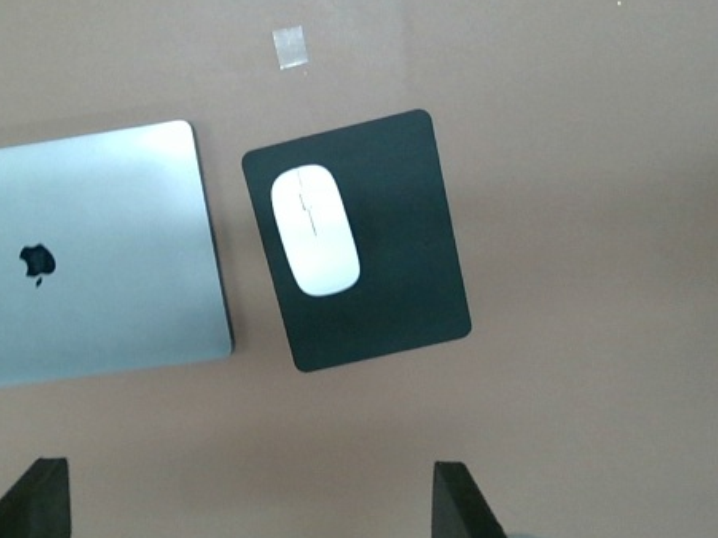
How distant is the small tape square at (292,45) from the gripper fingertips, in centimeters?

40.3 centimeters.

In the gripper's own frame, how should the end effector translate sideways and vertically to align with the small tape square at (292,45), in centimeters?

1.0 centimeters to the right and 19.2 centimeters up.

